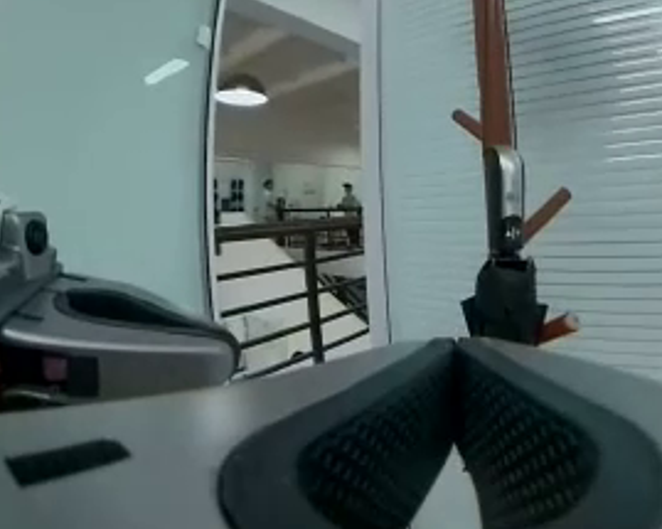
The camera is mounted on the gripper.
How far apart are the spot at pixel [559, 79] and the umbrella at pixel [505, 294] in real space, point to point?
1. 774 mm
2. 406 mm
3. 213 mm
2
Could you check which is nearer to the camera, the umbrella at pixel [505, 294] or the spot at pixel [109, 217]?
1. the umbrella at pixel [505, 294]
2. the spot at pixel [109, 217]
1
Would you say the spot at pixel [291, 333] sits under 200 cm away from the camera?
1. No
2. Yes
1
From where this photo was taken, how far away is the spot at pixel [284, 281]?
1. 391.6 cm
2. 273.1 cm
2
